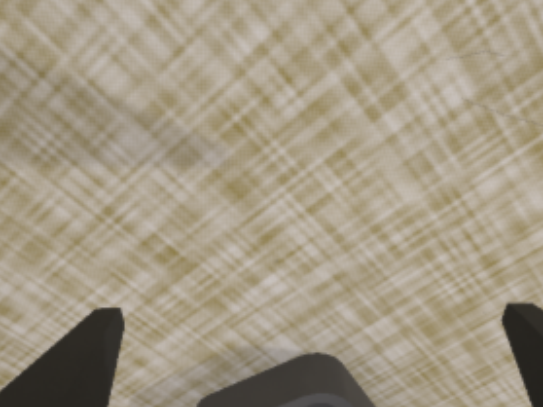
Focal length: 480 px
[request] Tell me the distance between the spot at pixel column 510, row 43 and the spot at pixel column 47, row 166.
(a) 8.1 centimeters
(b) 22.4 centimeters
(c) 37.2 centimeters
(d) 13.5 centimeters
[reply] (d) 13.5 centimeters
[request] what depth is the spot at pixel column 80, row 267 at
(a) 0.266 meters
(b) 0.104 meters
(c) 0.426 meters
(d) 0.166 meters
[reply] (d) 0.166 meters
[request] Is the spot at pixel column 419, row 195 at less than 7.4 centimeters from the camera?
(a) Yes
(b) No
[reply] (b) No
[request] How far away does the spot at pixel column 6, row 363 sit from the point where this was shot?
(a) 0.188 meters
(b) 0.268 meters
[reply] (a) 0.188 meters
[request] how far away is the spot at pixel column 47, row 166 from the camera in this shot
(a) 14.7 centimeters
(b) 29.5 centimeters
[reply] (a) 14.7 centimeters
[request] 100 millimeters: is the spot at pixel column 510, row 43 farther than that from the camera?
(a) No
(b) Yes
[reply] (b) Yes
